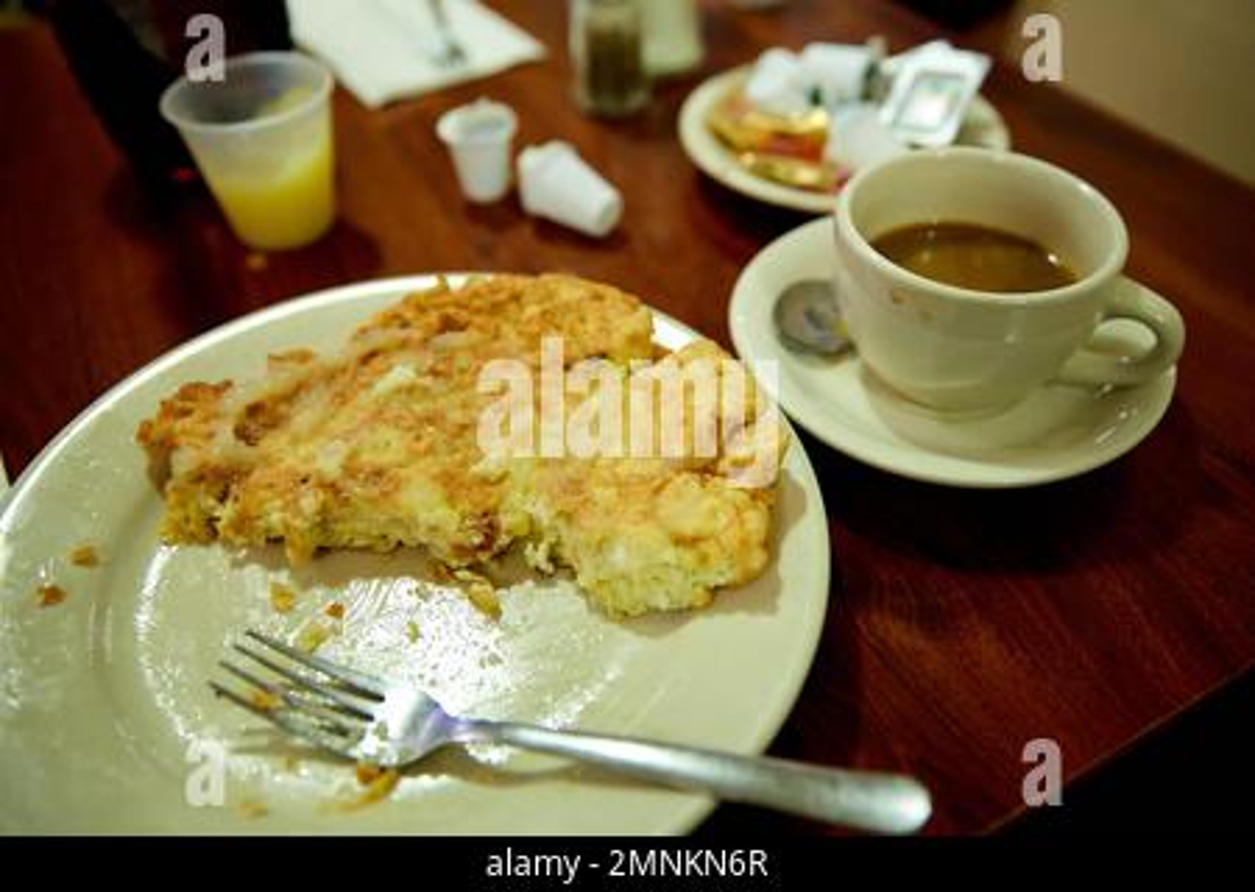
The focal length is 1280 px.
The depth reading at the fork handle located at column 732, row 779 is 303 mm.
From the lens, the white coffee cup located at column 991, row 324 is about 363 mm away.
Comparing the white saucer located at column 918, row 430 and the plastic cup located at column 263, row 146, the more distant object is the plastic cup.
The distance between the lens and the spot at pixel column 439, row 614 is 366 mm.
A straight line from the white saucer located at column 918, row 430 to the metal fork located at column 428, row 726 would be 179 mm long.
